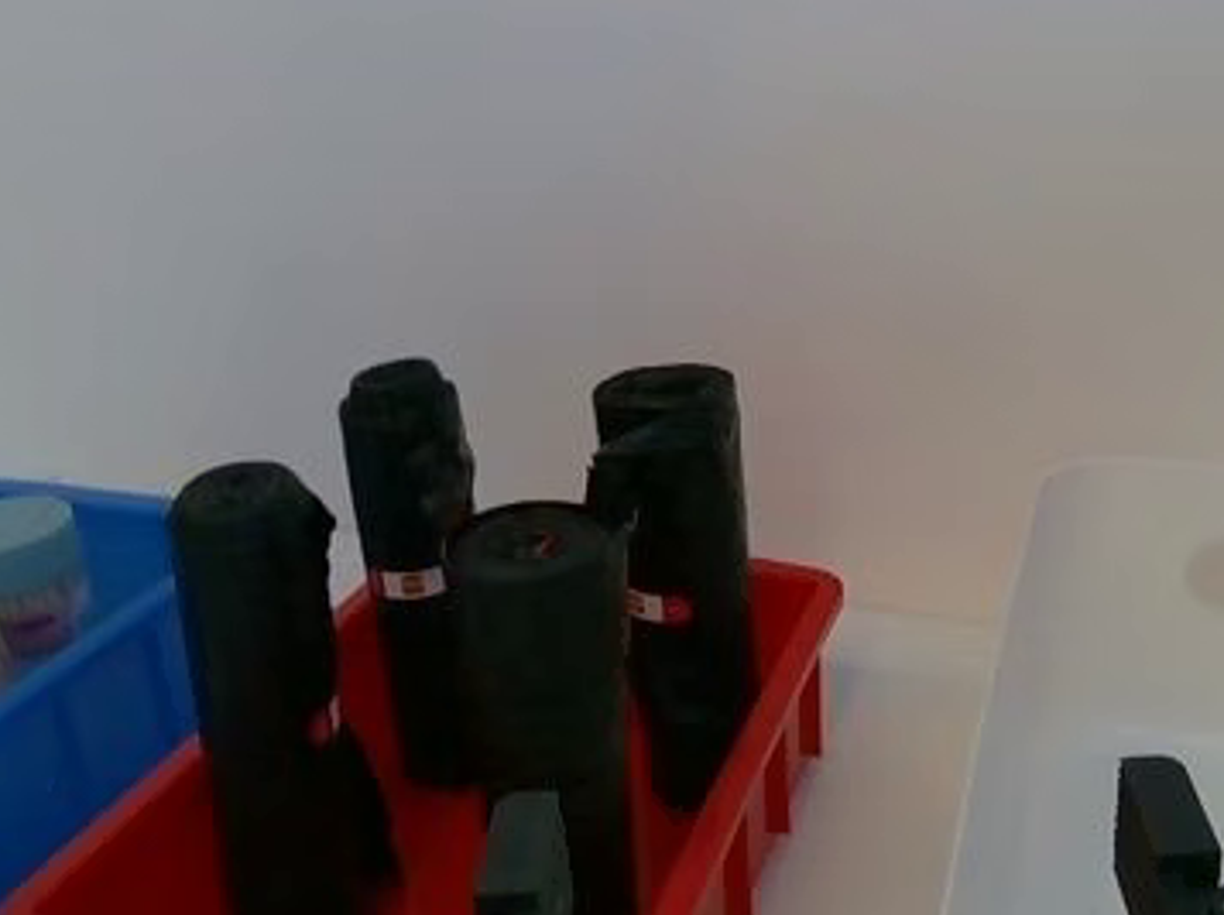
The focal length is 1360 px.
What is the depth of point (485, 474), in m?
0.666
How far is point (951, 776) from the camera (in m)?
0.516
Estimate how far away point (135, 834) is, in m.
0.388
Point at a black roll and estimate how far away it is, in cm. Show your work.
Position in the image: (303, 820)
Edge pixels: (198, 728), (334, 706)
Span in pixels = √((334 − 198)² + (728 − 706)²) = 138 px
True span ≈ 3.7 cm
Depth = focal length × true span ÷ span in pixels = 1360 × 3.7 ÷ 138 = 36.5 cm
